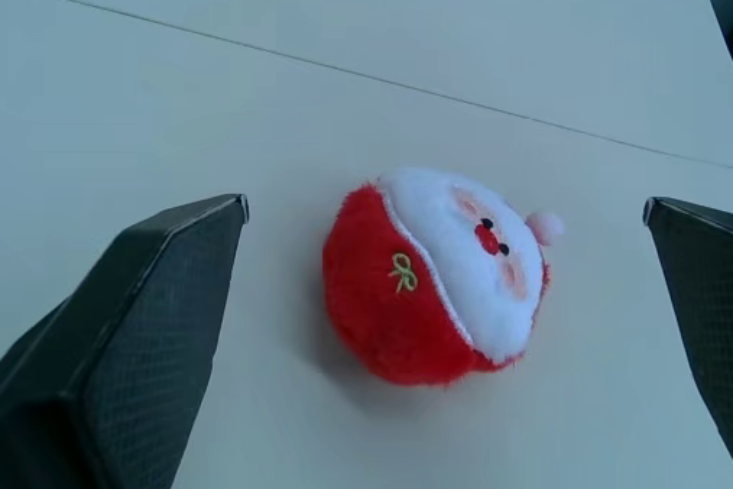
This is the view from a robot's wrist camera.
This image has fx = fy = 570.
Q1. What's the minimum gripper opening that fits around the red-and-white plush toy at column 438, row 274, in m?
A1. 0.065 m

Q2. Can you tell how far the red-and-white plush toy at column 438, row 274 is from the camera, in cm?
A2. 15.5 cm

